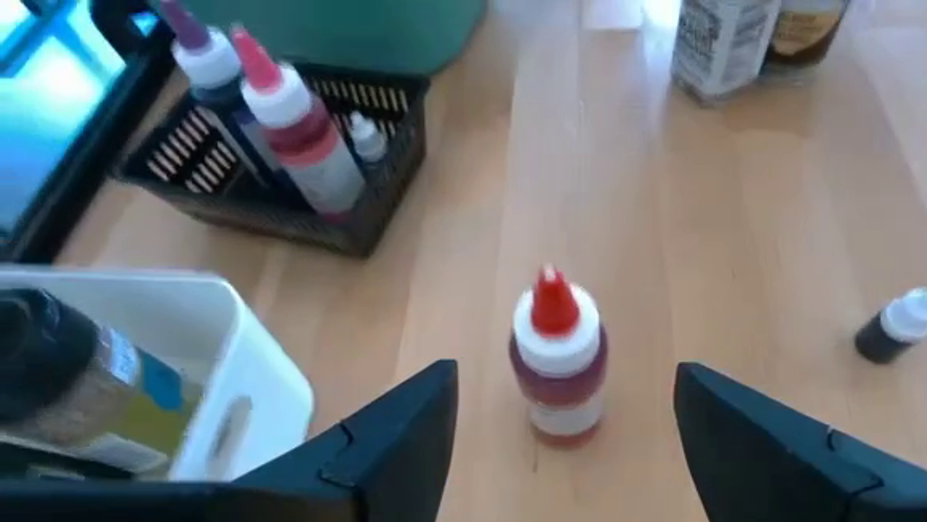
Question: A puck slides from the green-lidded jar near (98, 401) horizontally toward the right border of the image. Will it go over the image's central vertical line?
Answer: yes

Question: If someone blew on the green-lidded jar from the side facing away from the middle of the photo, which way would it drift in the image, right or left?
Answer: right

